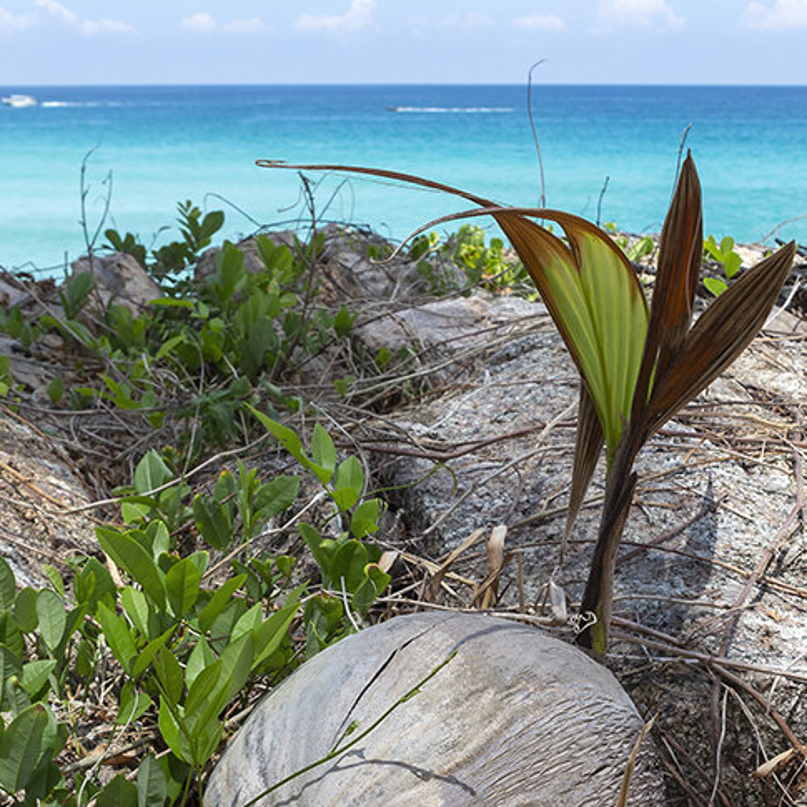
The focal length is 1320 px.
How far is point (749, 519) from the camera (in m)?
0.95
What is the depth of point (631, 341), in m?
0.68
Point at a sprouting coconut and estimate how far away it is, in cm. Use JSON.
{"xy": [480, 756], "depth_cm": 66.4}
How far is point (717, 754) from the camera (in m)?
0.80
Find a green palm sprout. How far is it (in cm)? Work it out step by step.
Pixel: (623, 338)
Opposite edges: (591, 222), (603, 649)
Size in the image = √((603 − 591)² + (649 − 222)²) = 427 px
Physical size ≈ 21.9 cm
Distance = focal length × physical size / size in the image = 1320 × 21.9 / 427 = 67.7 cm
